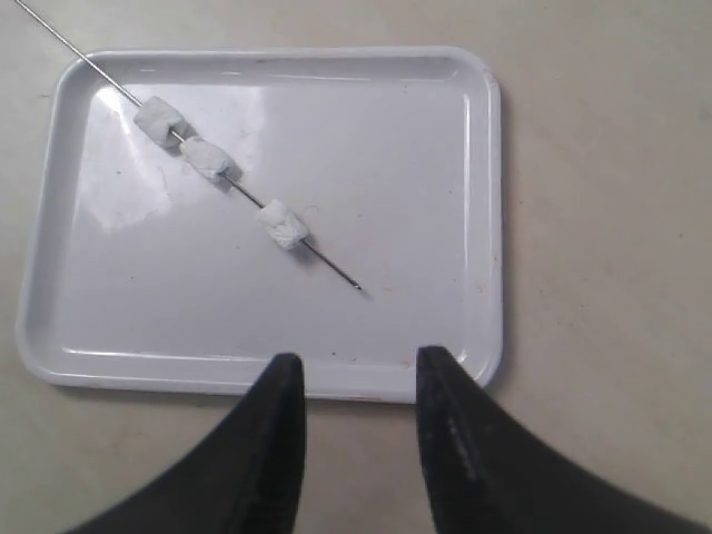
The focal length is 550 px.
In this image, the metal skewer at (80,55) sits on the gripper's left.
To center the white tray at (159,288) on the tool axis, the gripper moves 10.9 cm to the left and 5.8 cm down.
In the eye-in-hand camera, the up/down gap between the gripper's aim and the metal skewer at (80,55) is 6.4 cm up.
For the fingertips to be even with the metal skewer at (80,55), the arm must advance 25.7 cm.
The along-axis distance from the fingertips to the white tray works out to 18.1 cm.
